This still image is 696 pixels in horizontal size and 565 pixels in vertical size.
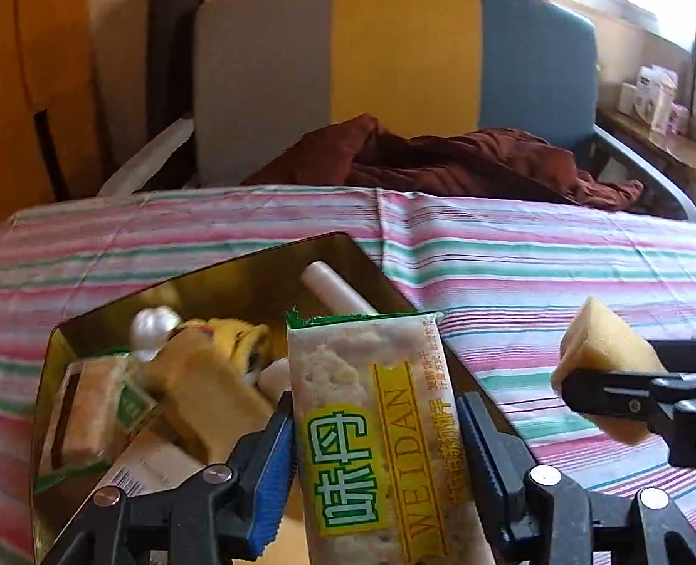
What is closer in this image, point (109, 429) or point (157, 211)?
point (109, 429)

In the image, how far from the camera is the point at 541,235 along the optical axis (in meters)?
0.430

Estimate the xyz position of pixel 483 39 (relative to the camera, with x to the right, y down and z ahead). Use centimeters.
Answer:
(33.5, -63.5, 81.0)

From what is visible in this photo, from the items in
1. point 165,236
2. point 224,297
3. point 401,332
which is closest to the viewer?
point 401,332

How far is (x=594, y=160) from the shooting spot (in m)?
1.171

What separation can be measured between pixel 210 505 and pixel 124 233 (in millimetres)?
490

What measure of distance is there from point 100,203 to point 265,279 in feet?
1.393

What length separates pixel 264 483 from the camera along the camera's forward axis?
0.255 ft

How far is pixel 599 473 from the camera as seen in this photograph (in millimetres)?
197

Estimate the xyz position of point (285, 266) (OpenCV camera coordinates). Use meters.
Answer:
(-0.054, -0.014, 0.330)

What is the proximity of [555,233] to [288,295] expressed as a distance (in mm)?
335

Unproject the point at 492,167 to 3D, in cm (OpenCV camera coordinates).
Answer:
(22.8, -18.7, 56.9)

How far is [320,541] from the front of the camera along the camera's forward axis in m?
0.085

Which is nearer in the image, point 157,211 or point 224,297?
point 224,297

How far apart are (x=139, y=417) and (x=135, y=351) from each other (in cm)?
6.1

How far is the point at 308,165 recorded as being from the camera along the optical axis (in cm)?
59.6

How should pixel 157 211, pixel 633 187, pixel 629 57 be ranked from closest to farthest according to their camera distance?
pixel 157 211 < pixel 633 187 < pixel 629 57

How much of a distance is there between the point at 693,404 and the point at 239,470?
0.128 metres

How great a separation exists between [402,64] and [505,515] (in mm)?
991

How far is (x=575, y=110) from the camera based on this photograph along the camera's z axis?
874mm

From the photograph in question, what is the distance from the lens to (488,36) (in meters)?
0.806

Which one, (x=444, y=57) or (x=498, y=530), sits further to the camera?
(x=444, y=57)

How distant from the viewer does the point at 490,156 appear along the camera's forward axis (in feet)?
1.917
